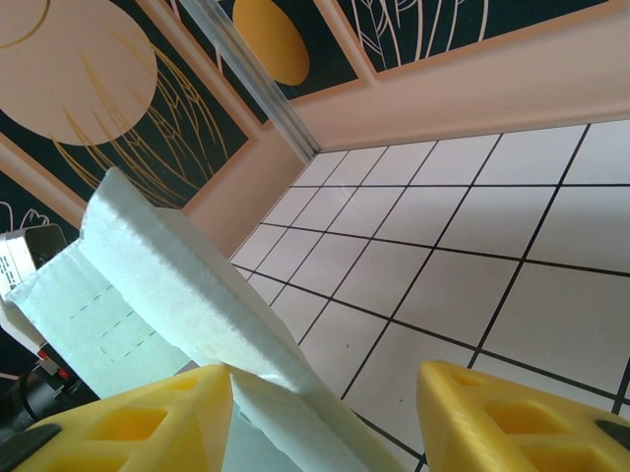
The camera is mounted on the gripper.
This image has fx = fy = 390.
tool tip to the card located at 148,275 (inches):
2
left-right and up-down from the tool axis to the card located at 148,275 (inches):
left by 2, up by 1
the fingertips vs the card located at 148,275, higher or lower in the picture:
lower
